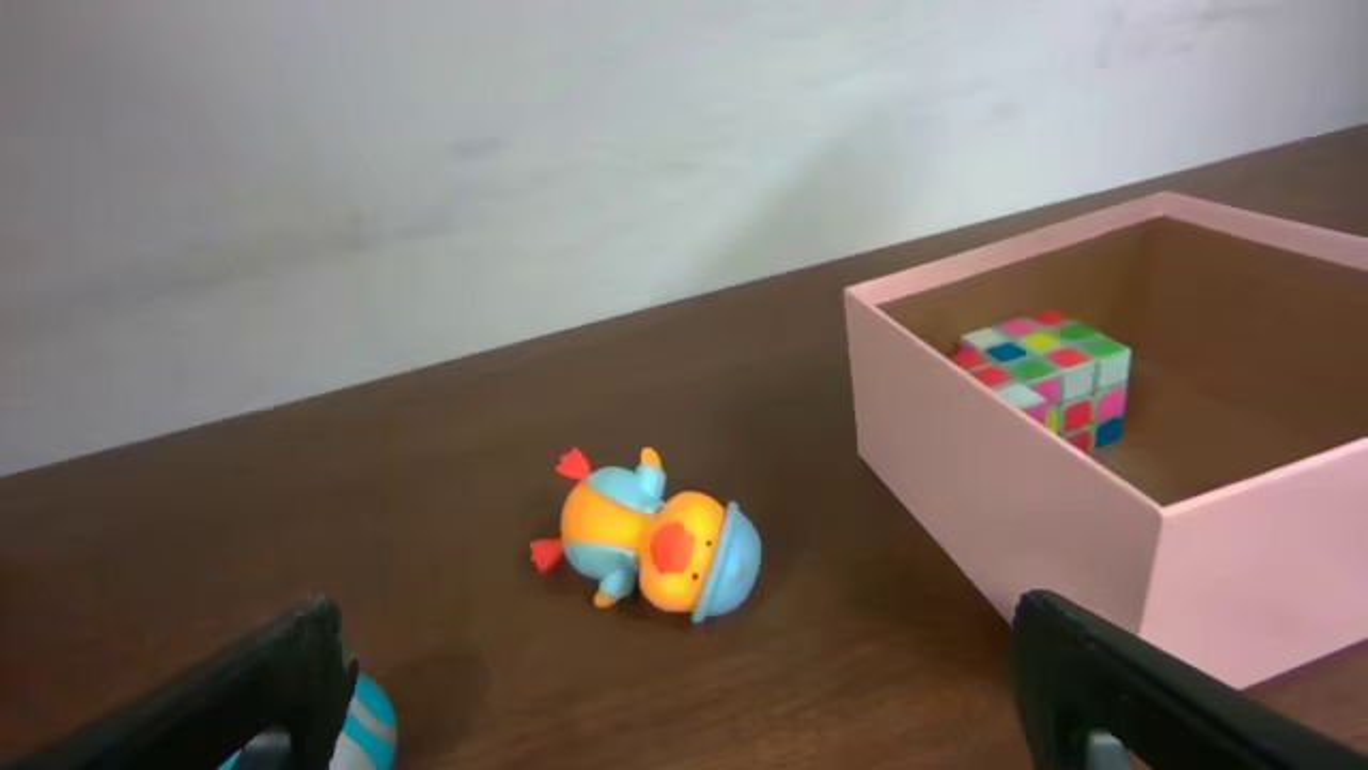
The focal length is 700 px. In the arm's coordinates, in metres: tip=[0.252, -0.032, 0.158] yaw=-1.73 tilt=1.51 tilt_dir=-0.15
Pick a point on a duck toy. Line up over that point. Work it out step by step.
Duck toy: at (672, 546)
Spot straight below the gripper: below the image
Error right in the image ≈ -0.030 m
Error up in the image ≈ 0.154 m
Image right, in the arm's axes = (cos(yaw), sin(yaw)) = (cos(-1.73), sin(-1.73)) = (-0.159, -0.987)
Image up, in the arm's axes = (-sin(yaw), cos(yaw)) = (0.987, -0.159)
Move = error right × image right + error up × image up = -0.030 × (-0.159, -0.987) + 0.154 × (0.987, -0.159) = (0.157, 0.005) m
New position = tip + move = (0.252, -0.032) + (0.157, 0.005) = (0.409, -0.027) m
Length of the move = √(0.157² + 0.005²) = 0.157 m
Already lined up (within 0.02 m)? 0.157 ≥ 0.02, so no
